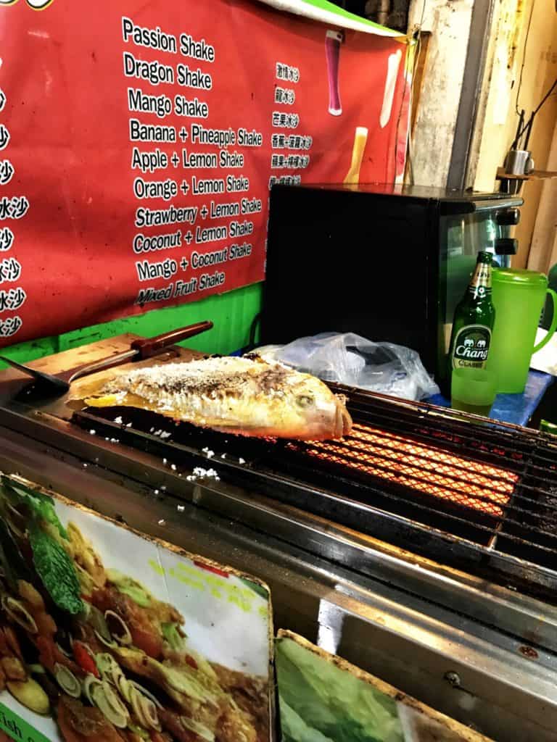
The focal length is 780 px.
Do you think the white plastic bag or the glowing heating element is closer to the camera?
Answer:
That's the glowing heating element.
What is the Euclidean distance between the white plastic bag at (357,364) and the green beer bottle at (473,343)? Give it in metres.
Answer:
0.21 m or so.
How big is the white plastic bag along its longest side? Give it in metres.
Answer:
Looks like 0.33 m.
